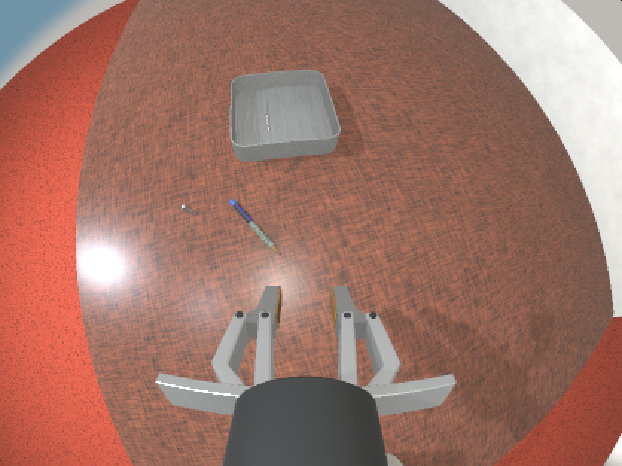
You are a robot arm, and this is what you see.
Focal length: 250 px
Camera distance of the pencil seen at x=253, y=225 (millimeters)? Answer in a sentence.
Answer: The pencil seen at x=253, y=225 sits 277 mm from the camera.
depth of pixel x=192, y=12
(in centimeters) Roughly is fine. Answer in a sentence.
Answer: Pixel x=192, y=12 lies at roughly 44 cm from the camera.
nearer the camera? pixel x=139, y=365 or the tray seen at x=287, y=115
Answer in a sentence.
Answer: From the camera's viewpoint, the closer of pixel x=139, y=365 and the tray seen at x=287, y=115 is pixel x=139, y=365.
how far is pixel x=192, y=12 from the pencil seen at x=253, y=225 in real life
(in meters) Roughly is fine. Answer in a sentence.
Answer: The pencil seen at x=253, y=225 and pixel x=192, y=12 sit about 0.66 m from each other.
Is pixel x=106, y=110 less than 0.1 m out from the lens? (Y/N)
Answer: N
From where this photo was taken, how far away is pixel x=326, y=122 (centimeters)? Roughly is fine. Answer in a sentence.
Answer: Relative to the camera, pixel x=326, y=122 sits at a depth of 33 cm.
